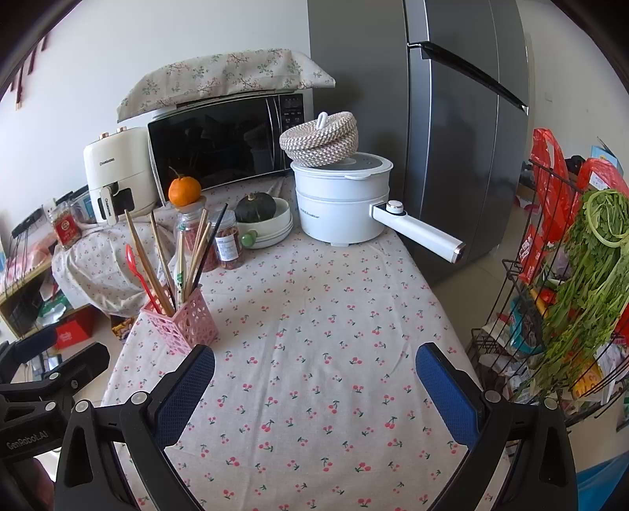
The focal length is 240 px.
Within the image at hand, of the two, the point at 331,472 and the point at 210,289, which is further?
the point at 210,289

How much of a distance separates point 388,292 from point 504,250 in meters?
1.118

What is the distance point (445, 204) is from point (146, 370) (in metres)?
0.817

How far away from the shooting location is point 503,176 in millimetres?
722

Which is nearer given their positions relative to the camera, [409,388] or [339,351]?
[409,388]

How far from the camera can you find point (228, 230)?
0.460 meters

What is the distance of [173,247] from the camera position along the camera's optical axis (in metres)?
0.648

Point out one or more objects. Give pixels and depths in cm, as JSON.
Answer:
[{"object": "fridge", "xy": [452, 138], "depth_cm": 49.4}, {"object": "bare cloth", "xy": [334, 374], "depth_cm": 31.2}, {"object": "bowl", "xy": [270, 228], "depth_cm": 52.4}]

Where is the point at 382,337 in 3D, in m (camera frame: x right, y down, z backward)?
(0.102, 0.093, -0.356)

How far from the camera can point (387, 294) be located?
430 mm

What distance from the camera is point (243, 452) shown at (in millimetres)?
223

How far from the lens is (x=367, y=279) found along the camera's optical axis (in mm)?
466

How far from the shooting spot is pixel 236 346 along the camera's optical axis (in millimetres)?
355

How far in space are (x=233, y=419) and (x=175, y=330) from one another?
14.3 cm

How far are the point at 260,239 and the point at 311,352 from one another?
0.292 meters

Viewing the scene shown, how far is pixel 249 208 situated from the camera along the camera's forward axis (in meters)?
0.527

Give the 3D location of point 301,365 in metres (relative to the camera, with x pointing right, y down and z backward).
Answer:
(-0.021, 0.126, -0.326)

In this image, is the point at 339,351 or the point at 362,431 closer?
the point at 362,431
